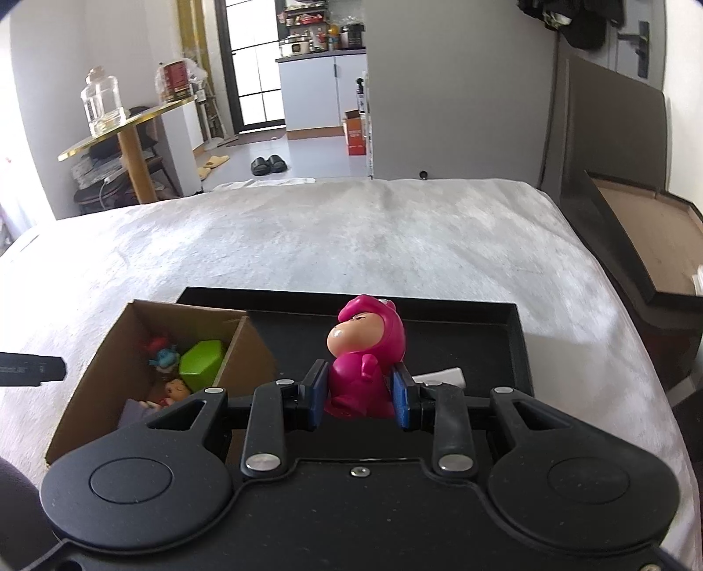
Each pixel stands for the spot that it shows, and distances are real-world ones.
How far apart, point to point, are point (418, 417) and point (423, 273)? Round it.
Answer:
about 36 centimeters
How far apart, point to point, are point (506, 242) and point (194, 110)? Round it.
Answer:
about 296 centimeters
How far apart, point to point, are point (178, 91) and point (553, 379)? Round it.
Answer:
about 122 centimeters
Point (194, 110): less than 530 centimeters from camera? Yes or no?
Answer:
yes
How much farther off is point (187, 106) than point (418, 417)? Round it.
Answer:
about 212 centimeters
